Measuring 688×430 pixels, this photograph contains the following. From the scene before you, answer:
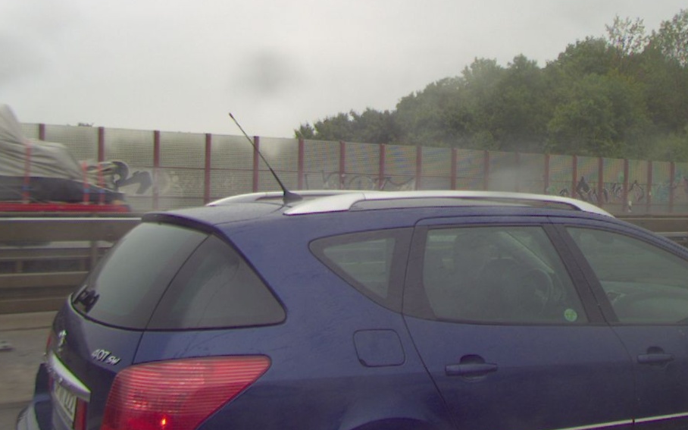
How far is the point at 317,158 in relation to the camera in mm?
31479

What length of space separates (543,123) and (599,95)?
4749 mm

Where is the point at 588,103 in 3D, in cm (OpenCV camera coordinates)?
(1738, -759, 5236)

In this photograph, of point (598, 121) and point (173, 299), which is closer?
point (173, 299)

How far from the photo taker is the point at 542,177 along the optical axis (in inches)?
1493

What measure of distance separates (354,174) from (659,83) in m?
45.3

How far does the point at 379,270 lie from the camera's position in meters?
2.72

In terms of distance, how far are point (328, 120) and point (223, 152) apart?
49208mm

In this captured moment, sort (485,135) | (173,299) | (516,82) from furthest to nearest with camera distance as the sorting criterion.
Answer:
(516,82) > (485,135) > (173,299)

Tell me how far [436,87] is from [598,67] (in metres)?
17.7

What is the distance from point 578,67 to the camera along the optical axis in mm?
78199

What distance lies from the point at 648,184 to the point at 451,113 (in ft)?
66.4

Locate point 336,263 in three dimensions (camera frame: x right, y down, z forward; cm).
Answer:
(-2, 16, 255)

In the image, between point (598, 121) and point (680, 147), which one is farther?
point (680, 147)

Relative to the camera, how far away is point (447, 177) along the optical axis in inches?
1373

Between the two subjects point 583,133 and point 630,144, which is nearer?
point 583,133

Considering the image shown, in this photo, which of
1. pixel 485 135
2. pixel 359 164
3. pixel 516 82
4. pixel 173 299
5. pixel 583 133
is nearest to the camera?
pixel 173 299

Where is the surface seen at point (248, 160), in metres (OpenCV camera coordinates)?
(-3.84, -2.09, 29.99)

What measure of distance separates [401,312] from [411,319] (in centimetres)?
13

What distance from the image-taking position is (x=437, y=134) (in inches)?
2363

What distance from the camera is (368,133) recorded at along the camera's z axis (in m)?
64.9

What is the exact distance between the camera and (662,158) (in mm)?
57248

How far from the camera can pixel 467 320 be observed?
2708mm
